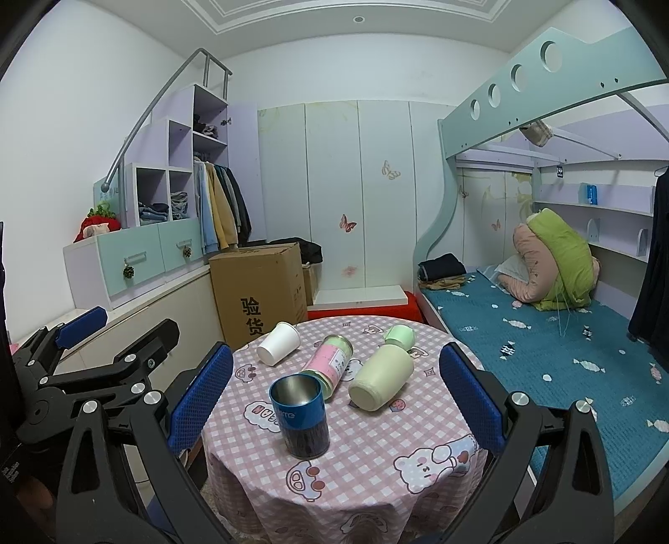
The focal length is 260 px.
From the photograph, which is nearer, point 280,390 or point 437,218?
point 280,390

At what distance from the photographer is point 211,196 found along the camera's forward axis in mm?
1349

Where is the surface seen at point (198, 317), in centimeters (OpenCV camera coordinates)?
(-67.1, 22.5, 114.7)

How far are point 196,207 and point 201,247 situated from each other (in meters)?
0.240

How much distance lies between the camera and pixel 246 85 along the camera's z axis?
1.610m

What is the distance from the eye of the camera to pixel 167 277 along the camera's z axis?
106.0 centimetres

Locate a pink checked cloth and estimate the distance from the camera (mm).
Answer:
[376,439], 310 mm

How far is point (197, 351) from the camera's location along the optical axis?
1.098 metres

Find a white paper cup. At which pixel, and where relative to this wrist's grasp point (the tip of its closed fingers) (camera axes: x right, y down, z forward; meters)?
(277, 348), offset (-0.119, 0.123, 0.389)

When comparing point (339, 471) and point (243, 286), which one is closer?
point (339, 471)

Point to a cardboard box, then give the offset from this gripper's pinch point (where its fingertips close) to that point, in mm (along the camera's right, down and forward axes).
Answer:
(261,288), offset (-358, 43, 1122)

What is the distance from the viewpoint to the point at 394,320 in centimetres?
69.2

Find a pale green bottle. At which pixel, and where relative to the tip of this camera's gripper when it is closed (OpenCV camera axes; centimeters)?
(383, 370), offset (7.5, 11.4, 24.6)

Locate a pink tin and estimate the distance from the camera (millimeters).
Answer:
(330,364), 418 millimeters

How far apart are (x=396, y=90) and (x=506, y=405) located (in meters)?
2.134

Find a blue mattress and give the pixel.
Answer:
(564,356)

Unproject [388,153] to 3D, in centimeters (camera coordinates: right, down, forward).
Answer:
(39.8, -86.3, 170.7)

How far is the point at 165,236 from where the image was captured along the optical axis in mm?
1043

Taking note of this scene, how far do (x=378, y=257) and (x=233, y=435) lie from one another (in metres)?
1.697

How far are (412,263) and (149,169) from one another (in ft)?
5.933

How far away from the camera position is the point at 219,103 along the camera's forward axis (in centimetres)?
150.9

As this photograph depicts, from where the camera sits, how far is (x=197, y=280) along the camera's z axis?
1.169m

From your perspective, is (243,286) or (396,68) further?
(396,68)
